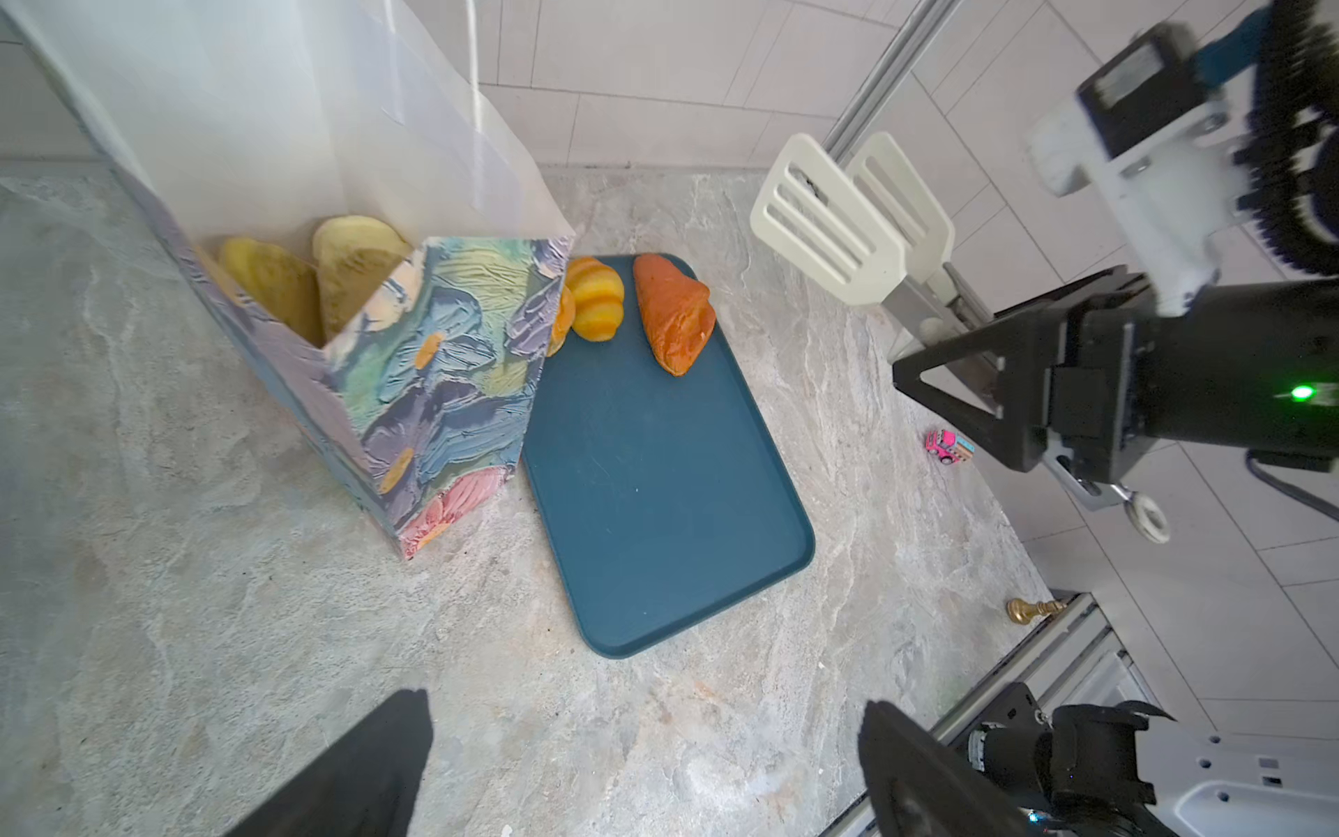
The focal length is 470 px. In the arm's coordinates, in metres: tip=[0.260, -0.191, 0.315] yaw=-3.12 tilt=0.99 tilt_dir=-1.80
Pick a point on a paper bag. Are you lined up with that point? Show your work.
Paper bag: at (434, 377)
Where the gripper would land if lowered vertically: (497, 709)
Gap right in the picture ≈ -0.063 m
Gap up in the picture ≈ 0.123 m
Picture right, in the arm's axes = (cos(yaw), sin(yaw)) = (cos(-3.12), sin(-3.12)) = (-1.000, -0.022)
Picture up, in the arm's axes = (-sin(yaw), cos(yaw)) = (0.022, -1.000)
Move = gap right × picture right + gap up × picture up = -0.063 × (-1.000, -0.022) + 0.123 × (0.022, -1.000) = (0.066, -0.122) m
New position = tip + move = (0.260, -0.191) + (0.066, -0.122) = (0.326, -0.313) m
Distance to move = √(0.066² + (-0.122)²) = 0.139 m
Lined up (within 0.02 m)? 0.139 ≥ 0.02, so no
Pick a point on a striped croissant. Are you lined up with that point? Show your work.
Striped croissant: at (595, 300)
Where the gripper would land if lowered vertically: (497, 709)
Gap right in the picture ≈ 0.043 m
Gap up in the picture ≈ 0.339 m
Picture right, in the arm's axes = (cos(yaw), sin(yaw)) = (cos(-3.12), sin(-3.12)) = (-1.000, -0.022)
Picture up, in the arm's axes = (-sin(yaw), cos(yaw)) = (0.022, -1.000)
Move = gap right × picture right + gap up × picture up = 0.043 × (-1.000, -0.022) + 0.339 × (0.022, -1.000) = (-0.036, -0.340) m
New position = tip + move = (0.260, -0.191) + (-0.036, -0.340) = (0.224, -0.531) m
Distance to move = √((-0.036)² + (-0.340)²) = 0.342 m
Lined up (within 0.02 m)? 0.342 ≥ 0.02, so no
